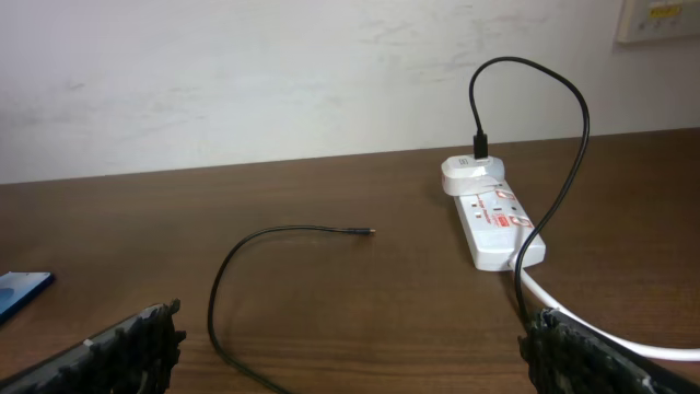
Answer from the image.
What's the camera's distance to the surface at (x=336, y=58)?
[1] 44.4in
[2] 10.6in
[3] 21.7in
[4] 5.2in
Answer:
3
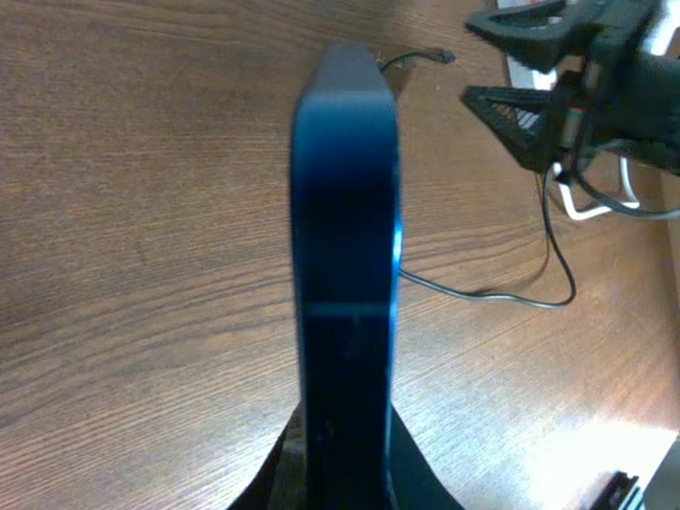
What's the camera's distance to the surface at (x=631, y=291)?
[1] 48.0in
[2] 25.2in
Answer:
2
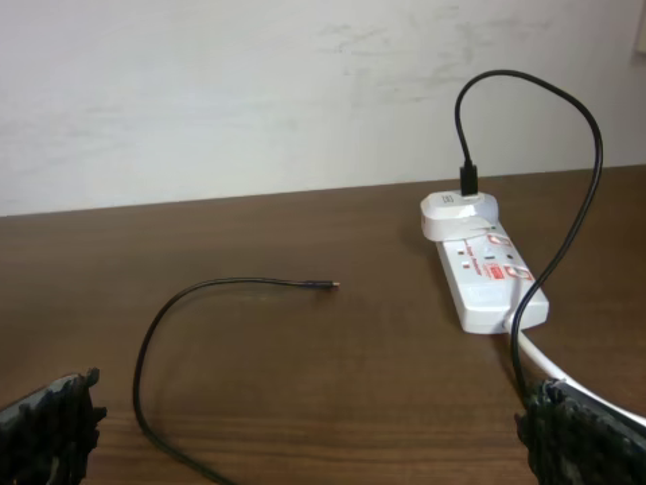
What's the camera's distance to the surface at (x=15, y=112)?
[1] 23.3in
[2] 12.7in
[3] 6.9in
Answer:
1
